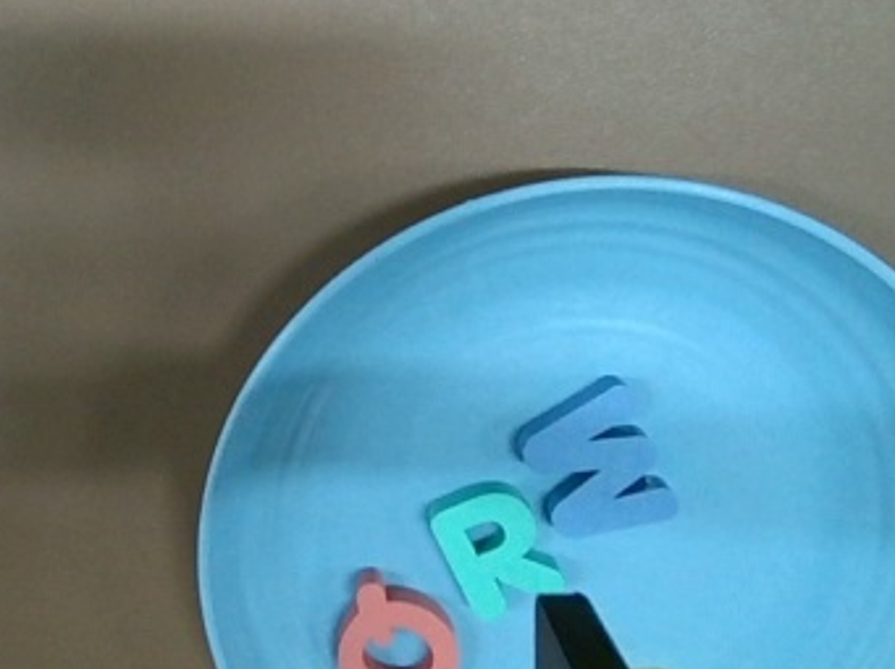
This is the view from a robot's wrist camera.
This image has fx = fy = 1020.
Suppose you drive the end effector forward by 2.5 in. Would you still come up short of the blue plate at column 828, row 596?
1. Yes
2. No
1

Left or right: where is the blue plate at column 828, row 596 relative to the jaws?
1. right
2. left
1

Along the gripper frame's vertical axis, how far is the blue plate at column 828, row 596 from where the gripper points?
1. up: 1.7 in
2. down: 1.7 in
2

